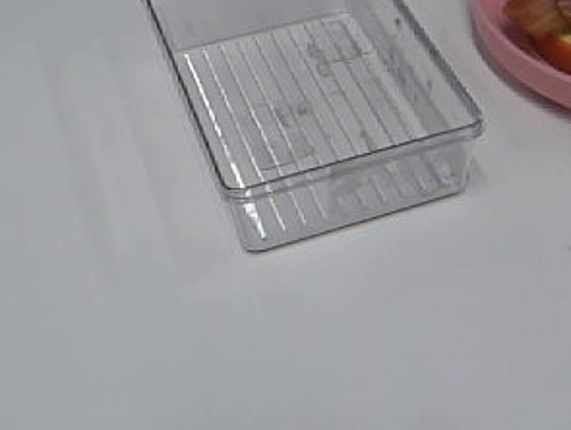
**please estimate depth for the spot at <111, 423>
No need to be exact. Write numbers in words.**
Forty-two centimetres

**please estimate depth for the spot at <473, 303>
No need to be exact. Write numbers in words.**
Forty-four centimetres

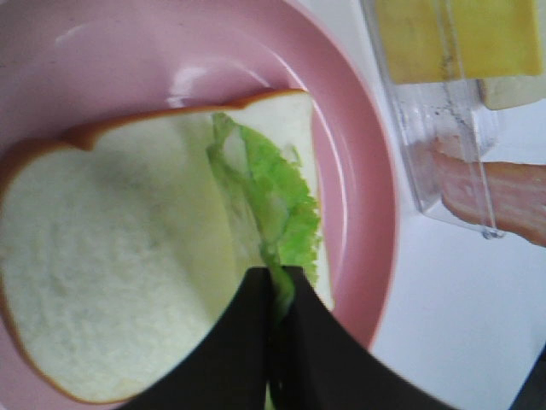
**please estimate depth for the spot at <473, 14>
No need to be exact. Write numbers in words.**
Twenty centimetres

**please estimate depth for the spot at <322, 342>
No need to be exact. Write numbers in words.**
Eight centimetres

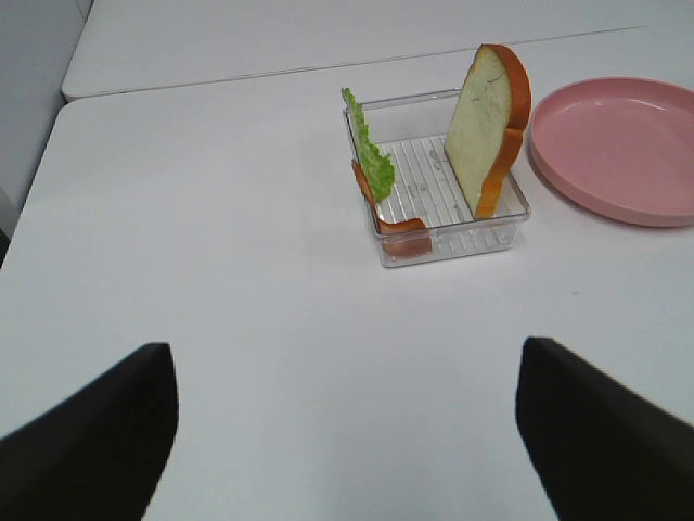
**please estimate depth for the spot at <69, 28>
No need to be exact. Write numbers in words.**
Seventy-six centimetres

**please estimate depth for the spot at <486, 215>
No need to be exact. Write numbers in words.**
Fifty centimetres

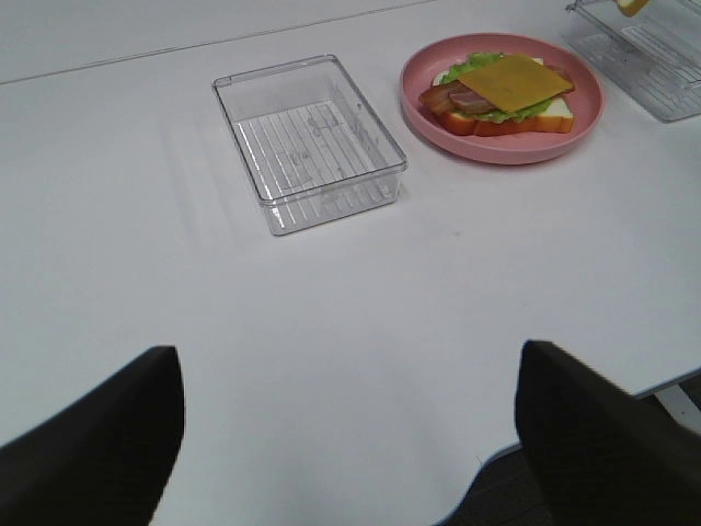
**please estimate depth for the spot at <596, 279>
No need to be exact. Write numbers in words.**
Forty-four centimetres

**please estimate depth for the spot at <412, 375>
No need to be exact. Write numbers in words.**
Thirty-nine centimetres

